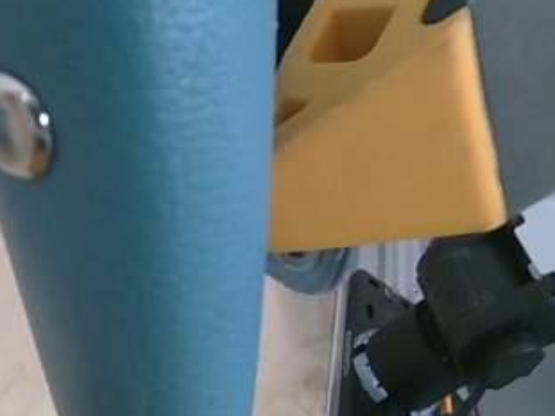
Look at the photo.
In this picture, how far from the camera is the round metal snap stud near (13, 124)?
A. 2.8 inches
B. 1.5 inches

B

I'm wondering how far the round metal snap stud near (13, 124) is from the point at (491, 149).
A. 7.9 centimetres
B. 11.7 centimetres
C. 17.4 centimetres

A

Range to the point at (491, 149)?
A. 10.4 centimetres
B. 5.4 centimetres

A

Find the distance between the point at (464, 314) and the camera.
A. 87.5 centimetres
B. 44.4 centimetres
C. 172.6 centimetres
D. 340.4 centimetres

B

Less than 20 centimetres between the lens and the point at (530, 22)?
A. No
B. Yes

B

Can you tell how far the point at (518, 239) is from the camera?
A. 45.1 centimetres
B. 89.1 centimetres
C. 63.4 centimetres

A

